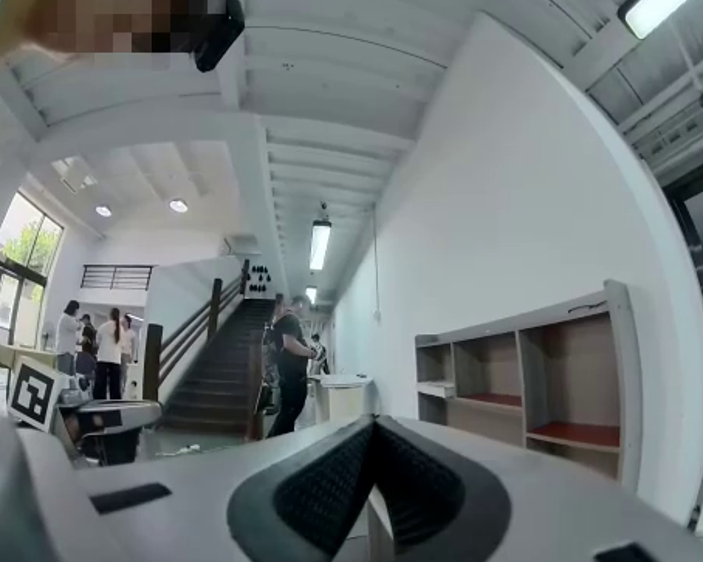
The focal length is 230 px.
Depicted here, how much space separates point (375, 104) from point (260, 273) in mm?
5964

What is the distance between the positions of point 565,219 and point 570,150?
21.9 centimetres

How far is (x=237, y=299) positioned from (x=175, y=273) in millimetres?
3058

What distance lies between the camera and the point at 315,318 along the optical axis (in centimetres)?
587.7

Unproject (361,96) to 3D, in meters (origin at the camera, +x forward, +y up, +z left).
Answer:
(1.454, 1.310, -0.041)

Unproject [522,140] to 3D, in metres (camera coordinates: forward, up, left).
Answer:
(0.668, 0.540, -0.608)

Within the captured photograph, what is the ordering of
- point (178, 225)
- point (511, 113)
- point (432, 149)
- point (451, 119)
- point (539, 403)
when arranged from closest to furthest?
point (539, 403) → point (511, 113) → point (451, 119) → point (432, 149) → point (178, 225)

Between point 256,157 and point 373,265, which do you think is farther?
point 373,265

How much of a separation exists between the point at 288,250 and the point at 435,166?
9.568ft

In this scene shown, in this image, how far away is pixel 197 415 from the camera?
8.132ft

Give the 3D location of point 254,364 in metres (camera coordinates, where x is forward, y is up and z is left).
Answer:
(2.719, -1.015, 1.223)

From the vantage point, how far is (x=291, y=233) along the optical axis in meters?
3.320

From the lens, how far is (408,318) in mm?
1555

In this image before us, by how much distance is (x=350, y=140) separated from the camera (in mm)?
1874

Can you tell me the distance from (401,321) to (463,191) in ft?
3.250

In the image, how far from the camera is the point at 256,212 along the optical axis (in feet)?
8.254

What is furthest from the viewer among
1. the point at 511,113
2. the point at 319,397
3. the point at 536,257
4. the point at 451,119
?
the point at 319,397

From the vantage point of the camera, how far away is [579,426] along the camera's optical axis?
0.361 metres

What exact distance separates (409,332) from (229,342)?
407.7 centimetres

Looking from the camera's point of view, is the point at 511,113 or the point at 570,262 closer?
the point at 570,262

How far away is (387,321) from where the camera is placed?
6.412ft

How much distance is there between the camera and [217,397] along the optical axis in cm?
287.2
